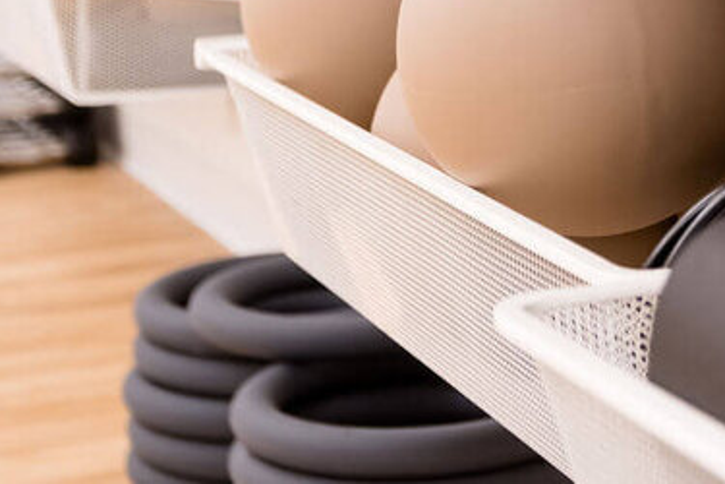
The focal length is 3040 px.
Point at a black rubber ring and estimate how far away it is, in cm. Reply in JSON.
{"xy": [281, 330], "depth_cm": 229.0}
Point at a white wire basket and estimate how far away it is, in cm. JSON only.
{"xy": [410, 244], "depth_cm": 188.3}
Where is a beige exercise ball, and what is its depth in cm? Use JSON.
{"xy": [588, 47], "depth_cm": 177.5}
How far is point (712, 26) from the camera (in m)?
1.80
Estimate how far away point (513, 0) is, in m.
1.79
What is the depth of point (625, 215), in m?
1.82
